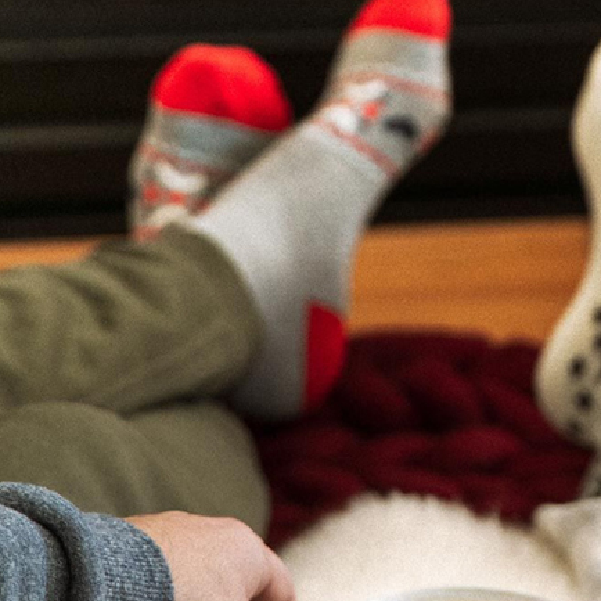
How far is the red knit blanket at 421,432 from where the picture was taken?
about 1.44 meters
